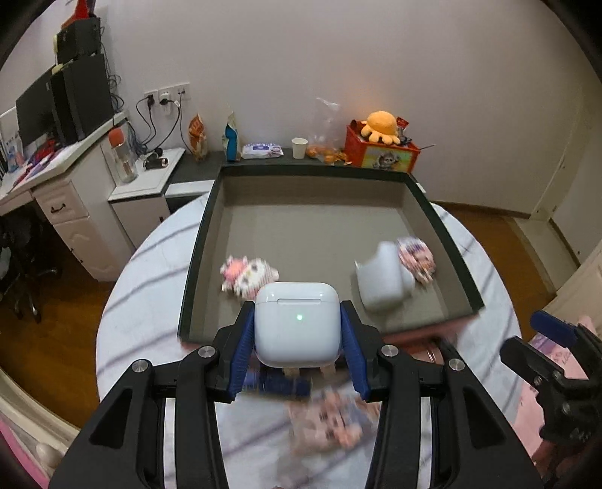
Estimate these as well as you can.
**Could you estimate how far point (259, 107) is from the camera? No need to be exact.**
0.94 m

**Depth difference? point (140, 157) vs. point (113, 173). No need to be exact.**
0.19 m

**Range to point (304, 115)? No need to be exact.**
0.99 m

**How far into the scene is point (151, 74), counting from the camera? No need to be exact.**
0.70 m

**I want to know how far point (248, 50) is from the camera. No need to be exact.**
0.72 m

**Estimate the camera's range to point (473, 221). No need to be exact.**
1.52 m

